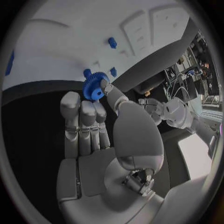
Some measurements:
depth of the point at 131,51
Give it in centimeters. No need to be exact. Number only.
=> 15
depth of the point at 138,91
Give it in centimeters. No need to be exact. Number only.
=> 119
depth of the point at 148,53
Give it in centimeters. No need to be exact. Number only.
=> 17
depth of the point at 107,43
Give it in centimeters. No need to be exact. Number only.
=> 10
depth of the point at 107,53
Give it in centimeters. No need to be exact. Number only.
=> 13
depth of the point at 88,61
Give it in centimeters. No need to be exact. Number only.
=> 13
